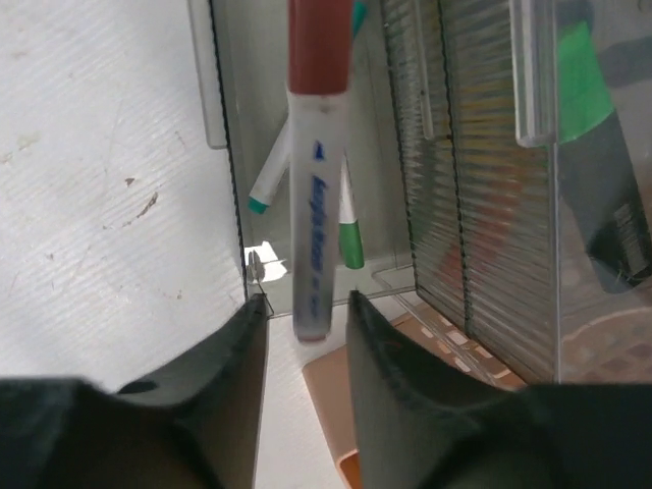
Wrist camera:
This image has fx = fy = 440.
From where the picture was taken, the spot at pixel (x=547, y=132) is about 11.2 cm away.
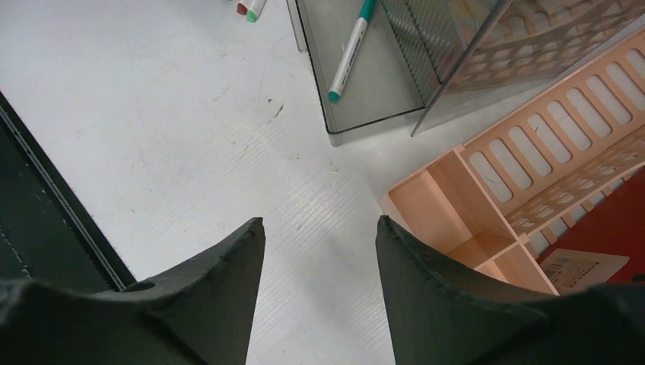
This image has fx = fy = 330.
From where the picture was taken, the spot at pixel (x=506, y=50) is about 19.7 cm away.
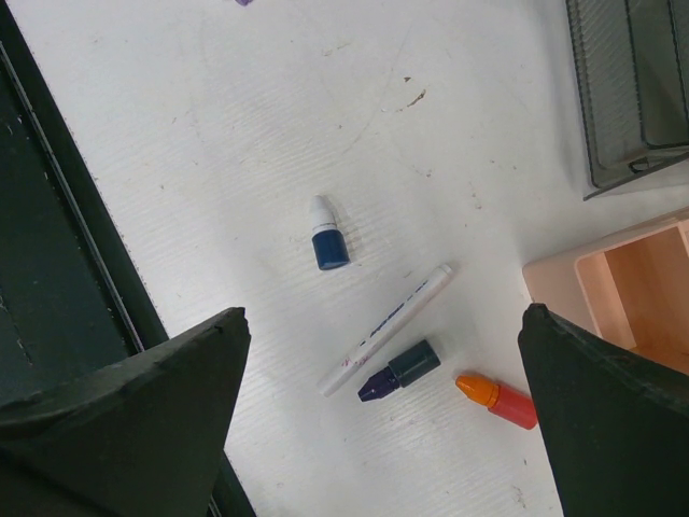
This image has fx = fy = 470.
From where the picture was taken, the spot at pixel (x=247, y=37) is about 34.5 cm away.
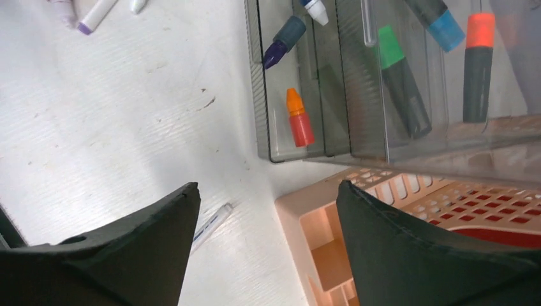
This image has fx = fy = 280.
From where the picture was taken, the spot at pixel (x=313, y=218) is about 35.8 cm away.
